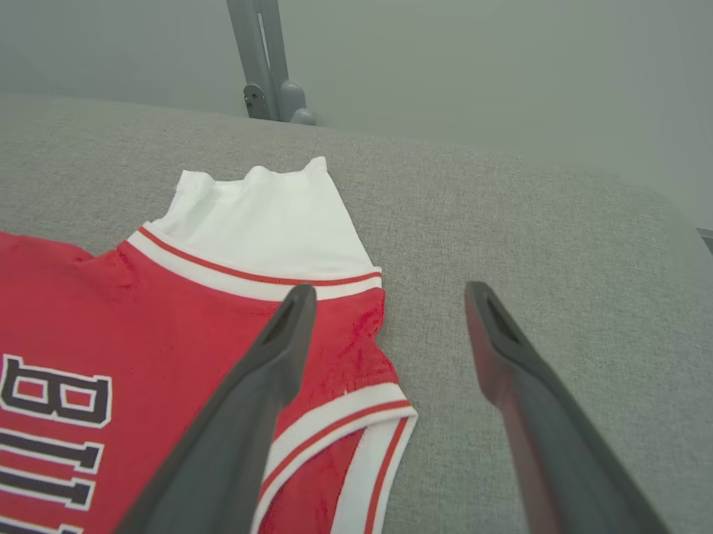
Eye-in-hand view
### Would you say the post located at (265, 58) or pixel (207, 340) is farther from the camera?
the post located at (265, 58)

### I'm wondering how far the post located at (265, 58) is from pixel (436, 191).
approximately 461 millimeters

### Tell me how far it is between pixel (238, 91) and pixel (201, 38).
approximately 93 millimeters

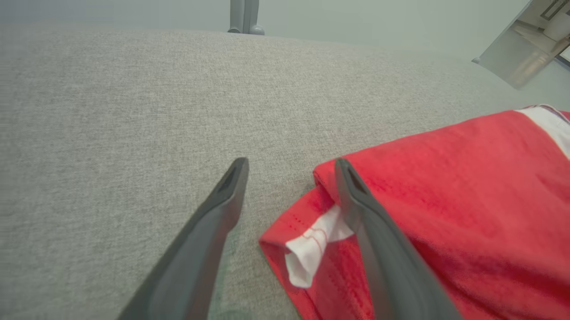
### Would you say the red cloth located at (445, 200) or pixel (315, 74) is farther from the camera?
pixel (315, 74)

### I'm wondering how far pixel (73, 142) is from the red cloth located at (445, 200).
approximately 205 millimeters

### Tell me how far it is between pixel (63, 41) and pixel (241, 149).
approximately 204 millimeters

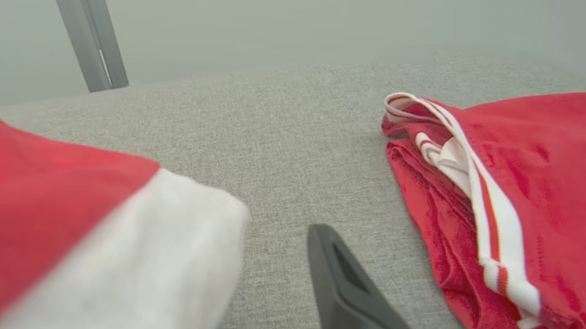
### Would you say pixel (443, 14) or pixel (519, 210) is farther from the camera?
pixel (443, 14)

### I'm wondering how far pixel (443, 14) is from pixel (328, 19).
approximately 189 millimeters

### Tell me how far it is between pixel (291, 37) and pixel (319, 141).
approximately 488 millimeters

